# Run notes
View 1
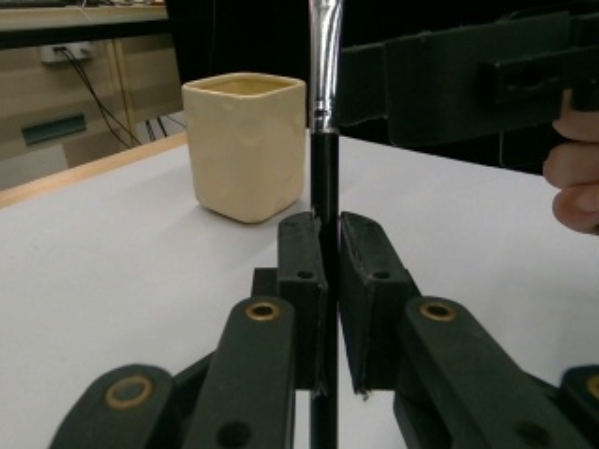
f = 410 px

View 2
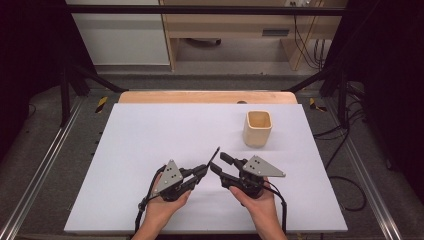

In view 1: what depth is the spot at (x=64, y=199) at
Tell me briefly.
38.4 cm from the camera.
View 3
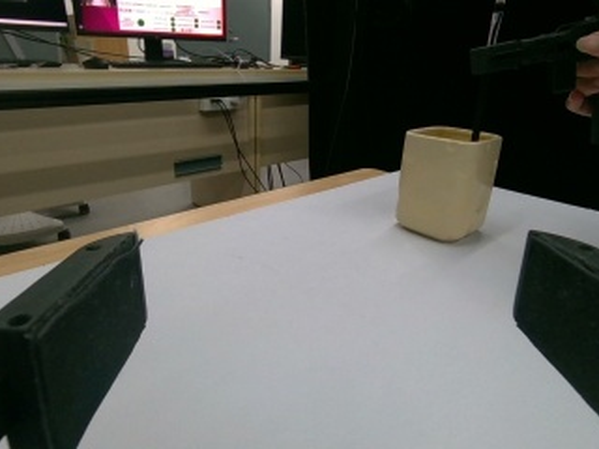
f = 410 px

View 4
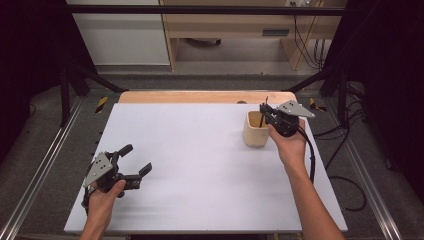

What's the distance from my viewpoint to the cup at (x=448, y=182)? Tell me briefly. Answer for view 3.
The depth is 41.4 cm.
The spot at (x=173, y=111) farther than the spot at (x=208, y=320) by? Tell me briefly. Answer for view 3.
The spot at (x=173, y=111) is farther by 115.5 cm.
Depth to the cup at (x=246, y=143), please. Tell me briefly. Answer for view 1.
Looks like 30.2 cm.
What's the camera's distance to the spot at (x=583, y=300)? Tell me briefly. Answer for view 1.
I'd estimate 26.6 cm.
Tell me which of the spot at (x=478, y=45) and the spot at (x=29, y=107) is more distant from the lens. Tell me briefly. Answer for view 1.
My answer is the spot at (x=29, y=107).
